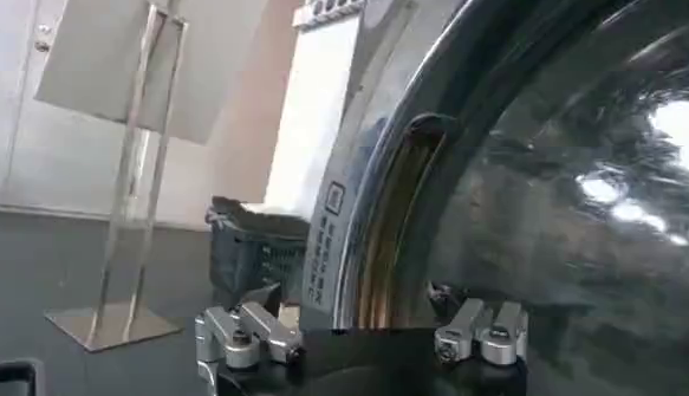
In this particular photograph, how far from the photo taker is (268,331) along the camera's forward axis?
14.1 centimetres

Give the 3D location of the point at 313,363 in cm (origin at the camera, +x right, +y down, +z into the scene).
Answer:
(-1.0, 5.5, 13.0)

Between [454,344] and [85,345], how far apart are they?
1134 millimetres

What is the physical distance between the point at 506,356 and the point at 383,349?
0.134 ft

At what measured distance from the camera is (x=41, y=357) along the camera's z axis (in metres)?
0.89

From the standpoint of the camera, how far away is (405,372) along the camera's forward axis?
0.12 m

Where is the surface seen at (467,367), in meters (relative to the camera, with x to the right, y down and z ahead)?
(0.040, 0.056, 0.128)

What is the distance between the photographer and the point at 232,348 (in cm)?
12.8

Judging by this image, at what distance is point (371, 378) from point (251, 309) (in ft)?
0.20

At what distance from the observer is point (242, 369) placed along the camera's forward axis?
127 millimetres

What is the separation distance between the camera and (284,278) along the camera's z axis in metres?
1.76

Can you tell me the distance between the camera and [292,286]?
1802 millimetres

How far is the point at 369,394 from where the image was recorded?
11.1 cm

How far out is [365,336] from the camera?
0.15 meters

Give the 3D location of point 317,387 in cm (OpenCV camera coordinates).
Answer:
(-0.8, 5.6, 11.6)

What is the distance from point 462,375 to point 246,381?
0.222ft
